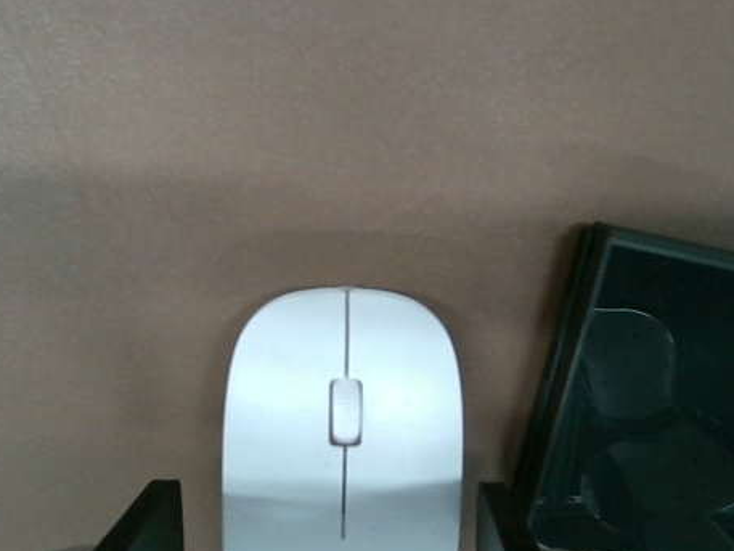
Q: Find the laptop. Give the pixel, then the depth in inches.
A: There isn't a laptop in this view.
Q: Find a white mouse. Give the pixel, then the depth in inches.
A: column 346, row 476, 5.6 inches
